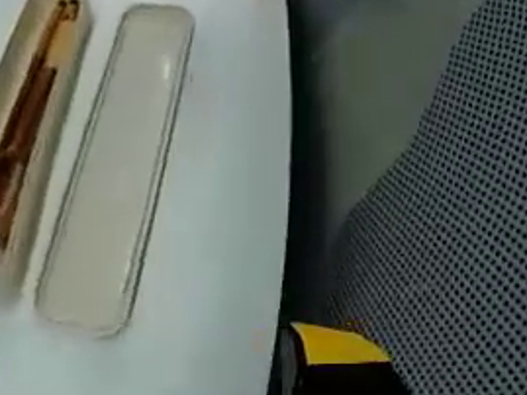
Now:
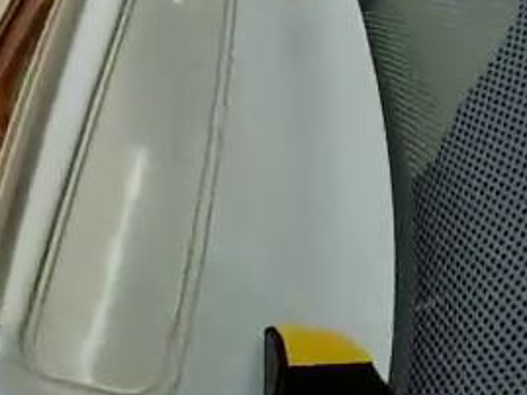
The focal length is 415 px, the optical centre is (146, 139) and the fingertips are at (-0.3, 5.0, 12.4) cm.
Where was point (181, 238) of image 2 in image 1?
[133, 231]
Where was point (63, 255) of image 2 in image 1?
[62, 244]
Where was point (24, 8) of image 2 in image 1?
[36, 80]
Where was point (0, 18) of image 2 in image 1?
[21, 88]
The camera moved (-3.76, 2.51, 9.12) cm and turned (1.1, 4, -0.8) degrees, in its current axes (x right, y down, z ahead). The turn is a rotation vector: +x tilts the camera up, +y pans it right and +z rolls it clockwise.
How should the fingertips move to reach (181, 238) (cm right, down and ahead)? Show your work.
Match in image 1: (133, 231)
Lens distortion: small
Without the rotation = (133, 231) rotated by (-1.1, -4, 0.8) degrees = (102, 239)
Shift in x = 102 - 181 = -79 px
Pixels from centre = 102 - 146 = -44 px
Depth = (focal length × move right - pixels from centre × move ahead) / shift = (415 × (-3.76) - (-44) × 9.12) / (-79) = (-1560.4 - (-401.28)) / (-79) = -1159.12 / (-79) = 14.7 cm
Right of the camera = (x - centre x) × depth / focal length = (181 - 146) × 14.7 / 415 = 1.2 cm
Down from the camera = (y - centre y) × depth / focal length = (238 - 139) × 14.7 / 415 = 3.5 cm
From the fingertips = (right, down, depth) - fingertips = (1.2, 3.5, 14.7) - (-0.3, 5.0, 12.4) = (1.5, -1.5, 2.3) cm
Between the fingers? no
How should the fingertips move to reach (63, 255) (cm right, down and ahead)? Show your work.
Match in image 1: (62, 244)
Lens distortion: small
Without the rotation = (62, 244) rotated by (-1.1, -4, 0.8) degrees = (29, 253)
Shift in x = 29 - 63 = -34 px
Pixels from centre = 29 - 146 = -117 px
Depth = (focal length × move right - pixels from centre × move ahead) / shift = (415 × (-3.76) - (-117) × 9.12) / (-34) = (-1560.4 - (-1067.04)) / (-34) = -493.36 / (-34) = 14.5 cm
Right of the camera ≈ -3.0 cm
Down from the camera ≈ 4.2 cm
From the fingertips = (right, down, depth) - fingertips = (-3.0, 4.2, 14.5) - (-0.3, 5.0, 12.4) = (-2.7, -0.8, 2.1) cm
Between the fingers? no
